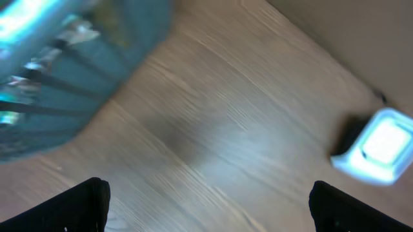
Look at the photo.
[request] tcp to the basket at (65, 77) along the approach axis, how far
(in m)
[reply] 0.300 m
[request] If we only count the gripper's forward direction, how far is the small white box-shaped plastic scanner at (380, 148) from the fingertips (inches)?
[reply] 9.3 in
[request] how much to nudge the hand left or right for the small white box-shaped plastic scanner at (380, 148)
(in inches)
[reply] right by 12.2 in
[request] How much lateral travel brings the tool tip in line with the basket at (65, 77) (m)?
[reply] left by 0.258 m
